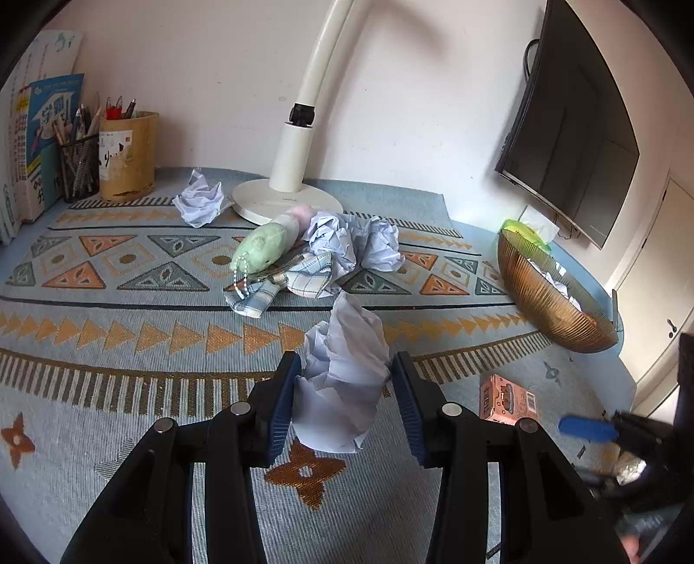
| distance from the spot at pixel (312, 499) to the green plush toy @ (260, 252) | 16.4cm. |
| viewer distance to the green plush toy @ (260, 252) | 18.7cm. |
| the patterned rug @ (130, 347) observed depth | 13.3cm. |
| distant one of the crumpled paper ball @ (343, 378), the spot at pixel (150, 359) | The spot at pixel (150, 359). |
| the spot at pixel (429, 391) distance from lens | 8.7cm. |
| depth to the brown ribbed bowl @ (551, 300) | 23.6cm. |
